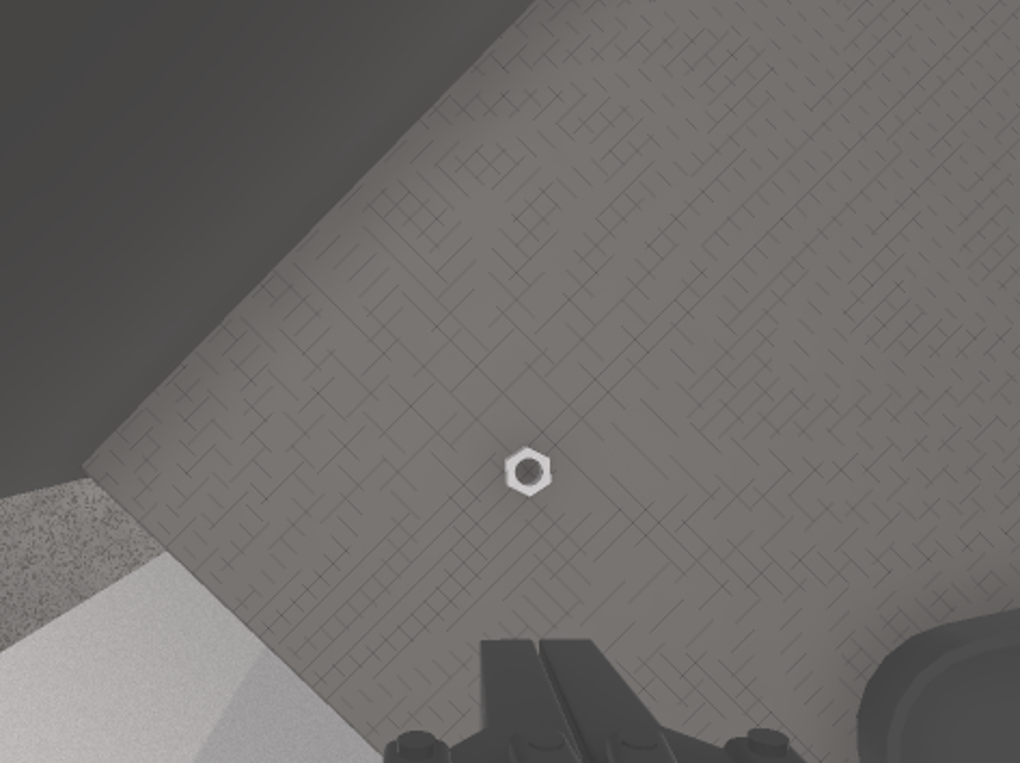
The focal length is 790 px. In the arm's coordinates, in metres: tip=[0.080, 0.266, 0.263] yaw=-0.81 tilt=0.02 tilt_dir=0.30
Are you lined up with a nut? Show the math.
Nut: at (527, 486)
Spot straight below the gripper: (461, 508)
Gap right in the picture ≈ 0.029 m
Gap up in the picture ≈ 0.011 m
Picture right, in the arm's axes = (cos(yaw), sin(yaw)) = (cos(-0.81), sin(-0.81)) = (0.689, -0.724)
Picture up, in the arm's axes = (-sin(yaw), cos(yaw)) = (0.724, 0.689)
Move = gap right × picture right + gap up × picture up = 0.029 × (0.689, -0.724) + 0.011 × (0.724, 0.689) = (0.028, -0.013) m
Target = tip + move = (0.080, 0.266) + (0.028, -0.013) = (0.108, 0.253) m
Distance to move = √(0.028² + (-0.013)²) = 0.031 m
Lined up (within 0.02 m)? 0.031 ≥ 0.02, so no
